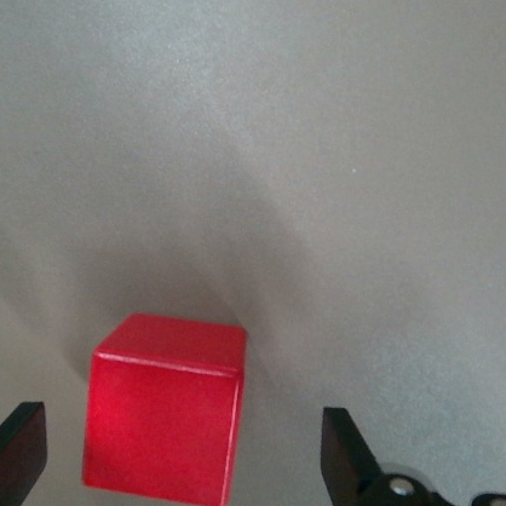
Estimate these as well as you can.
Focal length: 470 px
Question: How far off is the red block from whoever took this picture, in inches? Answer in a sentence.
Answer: The camera is 6 inches from the red block.

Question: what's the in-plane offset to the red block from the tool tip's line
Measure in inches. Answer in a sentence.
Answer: Move 0 inches to the left and 1 inch up.

